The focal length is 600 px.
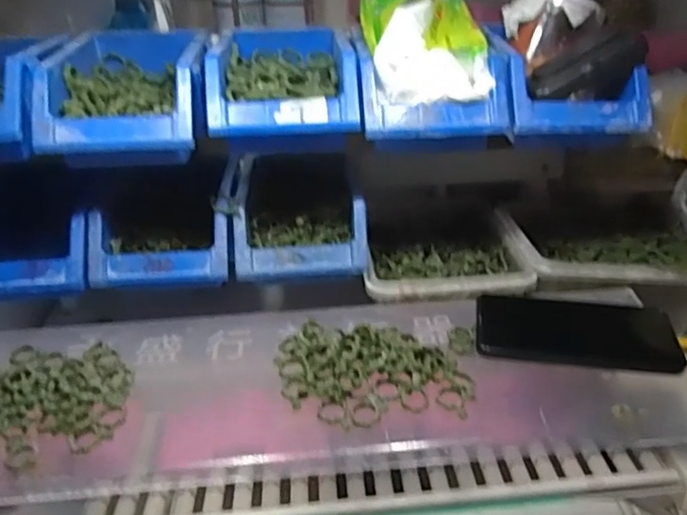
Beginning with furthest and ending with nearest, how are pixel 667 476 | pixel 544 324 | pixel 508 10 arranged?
pixel 544 324, pixel 508 10, pixel 667 476

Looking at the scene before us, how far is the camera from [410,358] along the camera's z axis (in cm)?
46.3

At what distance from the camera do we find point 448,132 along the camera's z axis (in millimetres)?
503

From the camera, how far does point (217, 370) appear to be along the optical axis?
509 millimetres

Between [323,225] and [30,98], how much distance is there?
268 mm

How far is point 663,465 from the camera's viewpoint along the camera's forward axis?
20.08 inches

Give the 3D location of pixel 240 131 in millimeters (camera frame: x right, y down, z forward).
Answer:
(-83, -102, 492)

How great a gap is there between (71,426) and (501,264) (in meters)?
0.410

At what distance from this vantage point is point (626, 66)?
1.663ft

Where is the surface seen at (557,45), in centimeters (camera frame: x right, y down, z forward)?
(19.8, -19.6, 54.6)

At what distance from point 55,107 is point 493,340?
1.776 ft

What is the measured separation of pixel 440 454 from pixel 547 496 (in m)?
0.095

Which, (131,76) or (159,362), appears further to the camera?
(131,76)

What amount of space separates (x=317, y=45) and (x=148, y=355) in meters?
0.336

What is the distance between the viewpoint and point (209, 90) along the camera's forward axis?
1.617 ft

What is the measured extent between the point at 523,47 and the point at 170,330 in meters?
0.420

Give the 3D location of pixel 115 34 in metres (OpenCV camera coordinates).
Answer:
(-0.228, -0.224, 0.616)

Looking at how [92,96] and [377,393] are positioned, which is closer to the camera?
[377,393]

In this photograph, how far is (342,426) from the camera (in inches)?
16.82

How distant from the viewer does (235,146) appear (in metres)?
0.666

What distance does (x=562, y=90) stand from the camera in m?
0.509

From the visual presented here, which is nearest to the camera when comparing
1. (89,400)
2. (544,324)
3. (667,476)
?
(89,400)

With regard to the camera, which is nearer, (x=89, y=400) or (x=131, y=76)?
(x=89, y=400)
